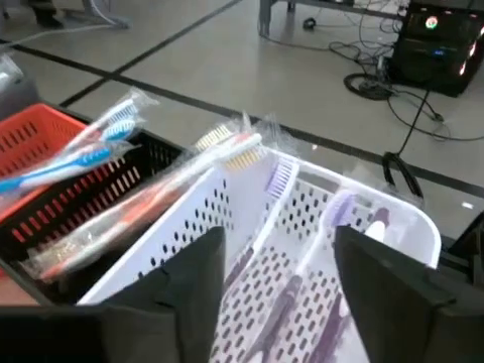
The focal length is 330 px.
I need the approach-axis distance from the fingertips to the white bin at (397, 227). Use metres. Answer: ~0.086 m.
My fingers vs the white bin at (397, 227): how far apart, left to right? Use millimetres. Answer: Right: 84 mm.
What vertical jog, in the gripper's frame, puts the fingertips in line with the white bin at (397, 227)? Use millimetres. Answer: Down: 42 mm.
